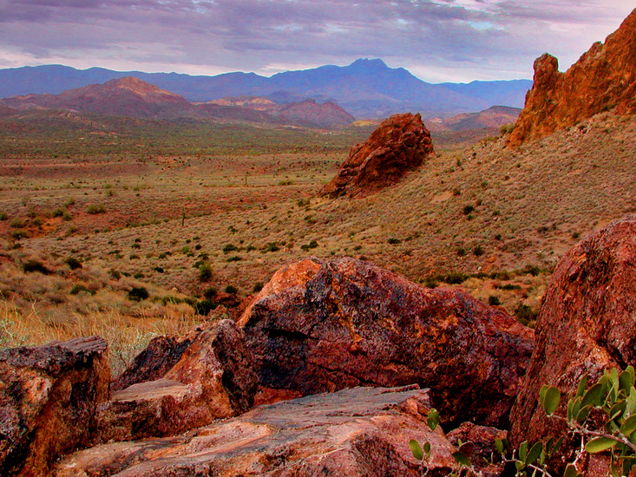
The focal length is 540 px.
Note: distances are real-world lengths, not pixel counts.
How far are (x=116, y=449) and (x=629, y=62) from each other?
40858 mm

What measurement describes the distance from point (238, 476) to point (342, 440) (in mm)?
601

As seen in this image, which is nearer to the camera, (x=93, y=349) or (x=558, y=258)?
(x=93, y=349)

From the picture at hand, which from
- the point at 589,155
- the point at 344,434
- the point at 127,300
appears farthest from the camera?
the point at 589,155

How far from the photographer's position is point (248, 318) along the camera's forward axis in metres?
5.88

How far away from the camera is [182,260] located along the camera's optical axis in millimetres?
34877

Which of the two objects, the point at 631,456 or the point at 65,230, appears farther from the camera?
the point at 65,230

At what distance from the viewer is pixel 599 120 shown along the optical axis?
35288 mm

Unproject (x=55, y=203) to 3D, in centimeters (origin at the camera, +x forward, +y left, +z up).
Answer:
(5532, 2600, 339)

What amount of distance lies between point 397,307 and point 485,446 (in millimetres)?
2007

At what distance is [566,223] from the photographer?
86.3 feet

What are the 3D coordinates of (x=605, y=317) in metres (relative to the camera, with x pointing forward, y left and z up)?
(3.90, -2.16, -0.59)

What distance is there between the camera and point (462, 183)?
37901 millimetres

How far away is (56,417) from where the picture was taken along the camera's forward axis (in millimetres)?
3205

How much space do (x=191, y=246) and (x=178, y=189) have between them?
98.6 feet

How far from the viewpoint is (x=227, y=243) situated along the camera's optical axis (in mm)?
39760

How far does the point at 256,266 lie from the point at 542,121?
24373 mm

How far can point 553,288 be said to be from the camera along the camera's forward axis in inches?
193

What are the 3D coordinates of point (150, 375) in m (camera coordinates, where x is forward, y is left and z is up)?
(5.49, 1.70, -1.39)

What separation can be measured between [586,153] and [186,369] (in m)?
34.0

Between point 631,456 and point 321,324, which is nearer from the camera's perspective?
point 631,456

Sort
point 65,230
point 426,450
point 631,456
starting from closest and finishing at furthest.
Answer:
point 631,456 → point 426,450 → point 65,230

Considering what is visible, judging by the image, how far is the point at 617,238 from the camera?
420 cm
